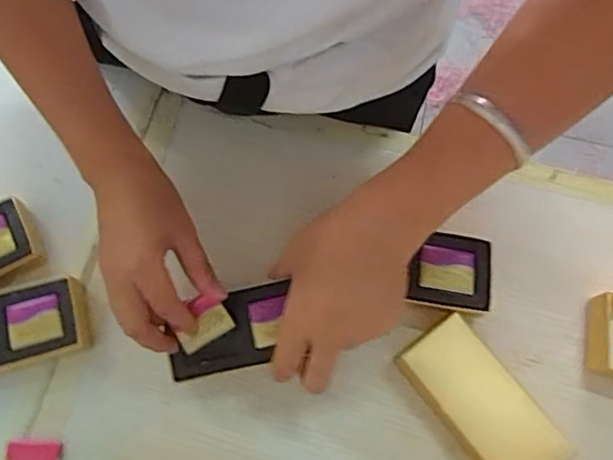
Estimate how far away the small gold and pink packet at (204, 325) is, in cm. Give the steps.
Edge pixels: (176, 338), (227, 309)
True size ~ 4.0 cm
Apparent size = sqrt((227 - 176)**2 + (338 - 309)**2) = 59 px
Focal length ~ 570 px
Depth = focal length * true size / apparent size = 570 * 4.0 / 59 = 38.6 cm
